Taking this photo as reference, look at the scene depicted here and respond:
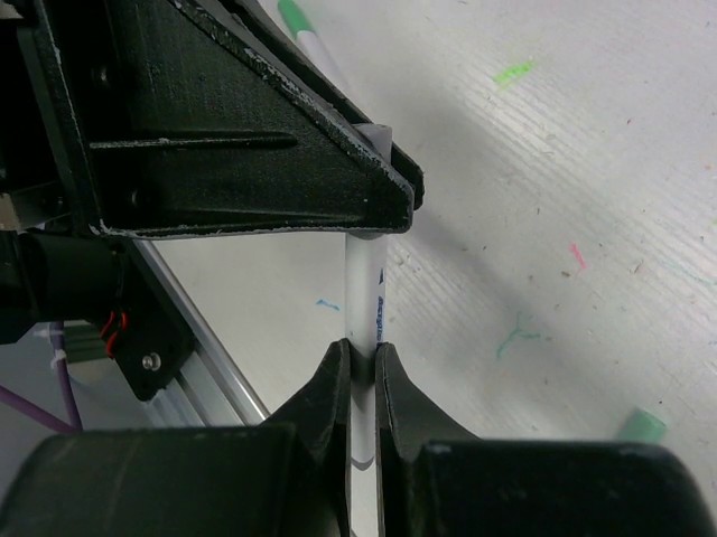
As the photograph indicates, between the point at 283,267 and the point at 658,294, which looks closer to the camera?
the point at 658,294

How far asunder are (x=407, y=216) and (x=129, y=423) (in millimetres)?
342

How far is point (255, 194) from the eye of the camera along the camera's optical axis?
114 millimetres

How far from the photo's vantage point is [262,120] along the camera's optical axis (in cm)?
10.6

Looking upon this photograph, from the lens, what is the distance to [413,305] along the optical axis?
243 millimetres

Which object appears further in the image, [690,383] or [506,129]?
[506,129]

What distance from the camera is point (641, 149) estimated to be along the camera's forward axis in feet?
0.639

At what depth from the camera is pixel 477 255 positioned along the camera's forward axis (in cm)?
22.7

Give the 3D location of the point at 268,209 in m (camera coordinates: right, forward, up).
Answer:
(-0.026, 0.116, 0.017)

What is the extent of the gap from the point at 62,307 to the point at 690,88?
0.375 metres

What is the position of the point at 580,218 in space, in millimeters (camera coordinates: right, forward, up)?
(100, 205, 27)

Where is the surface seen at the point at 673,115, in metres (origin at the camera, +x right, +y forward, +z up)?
(0.133, 0.189, 0.070)

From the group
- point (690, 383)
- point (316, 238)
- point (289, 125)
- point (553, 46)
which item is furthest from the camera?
point (316, 238)

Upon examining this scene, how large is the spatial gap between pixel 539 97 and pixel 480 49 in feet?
0.140

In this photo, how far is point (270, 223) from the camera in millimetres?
115

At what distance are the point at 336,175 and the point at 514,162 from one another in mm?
140

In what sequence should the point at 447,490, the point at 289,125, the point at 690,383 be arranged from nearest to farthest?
the point at 447,490 < the point at 289,125 < the point at 690,383

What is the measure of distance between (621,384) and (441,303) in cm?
9.1

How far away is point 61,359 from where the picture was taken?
38.4cm

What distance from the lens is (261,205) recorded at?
11.5cm

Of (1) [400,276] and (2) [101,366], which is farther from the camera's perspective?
(2) [101,366]

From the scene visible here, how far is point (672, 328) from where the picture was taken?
0.615ft

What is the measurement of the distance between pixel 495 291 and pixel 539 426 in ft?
0.224
